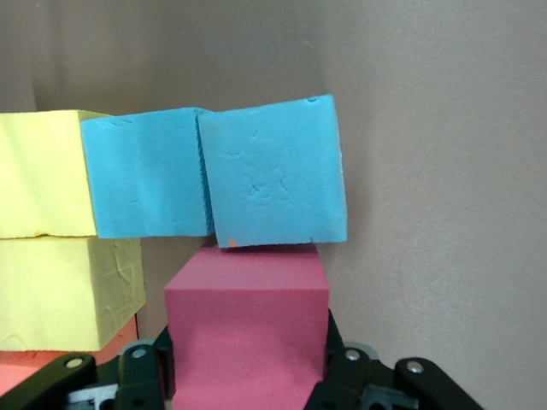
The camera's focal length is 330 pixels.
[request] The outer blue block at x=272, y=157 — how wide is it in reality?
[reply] about 0.057 m
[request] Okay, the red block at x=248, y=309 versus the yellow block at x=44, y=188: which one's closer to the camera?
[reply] the red block
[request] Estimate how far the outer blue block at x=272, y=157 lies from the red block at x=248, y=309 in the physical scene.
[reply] about 0.060 m
